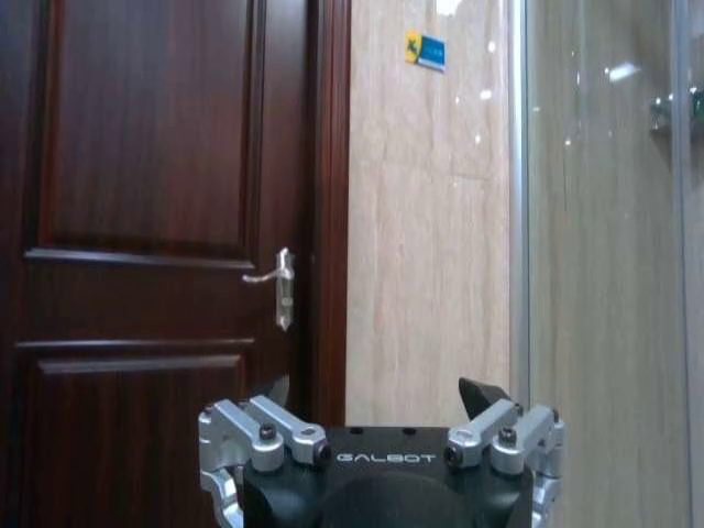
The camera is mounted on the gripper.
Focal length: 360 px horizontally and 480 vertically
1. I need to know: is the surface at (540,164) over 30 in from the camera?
yes
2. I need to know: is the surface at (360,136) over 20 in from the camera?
yes
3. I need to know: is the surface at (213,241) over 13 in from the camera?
yes
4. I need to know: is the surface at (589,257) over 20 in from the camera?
yes
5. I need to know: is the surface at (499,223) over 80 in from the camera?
no
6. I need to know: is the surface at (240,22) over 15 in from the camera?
yes
